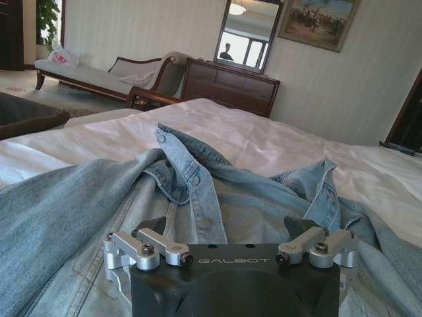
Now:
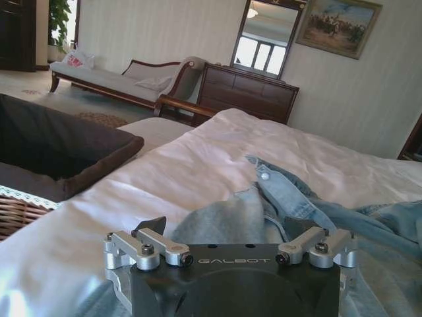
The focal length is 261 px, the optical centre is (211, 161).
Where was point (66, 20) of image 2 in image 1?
[55, 19]
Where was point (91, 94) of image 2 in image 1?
[79, 91]
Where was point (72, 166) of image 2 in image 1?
hidden
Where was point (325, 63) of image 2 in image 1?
[307, 57]
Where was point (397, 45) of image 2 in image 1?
[377, 38]
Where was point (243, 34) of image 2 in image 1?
[226, 30]
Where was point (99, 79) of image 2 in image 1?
[83, 76]
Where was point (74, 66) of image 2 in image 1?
[58, 63]
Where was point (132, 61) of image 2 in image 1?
[118, 58]
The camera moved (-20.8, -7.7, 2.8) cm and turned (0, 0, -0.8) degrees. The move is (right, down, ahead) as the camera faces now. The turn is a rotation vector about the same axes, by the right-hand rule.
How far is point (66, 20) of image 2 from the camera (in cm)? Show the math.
Same point in image 1: (55, 19)
Lens distortion: small
With the camera's turn undone = (55, 19) rotated by (0, 0, 0.8) degrees = (57, 17)
Disparity in x = 57 - 66 = -9 px, too small to triangulate
Estimated depth: about 502.1 cm
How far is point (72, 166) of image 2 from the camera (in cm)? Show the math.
Same point in image 1: hidden, so can't triangulate
Estimated depth: about 69.6 cm
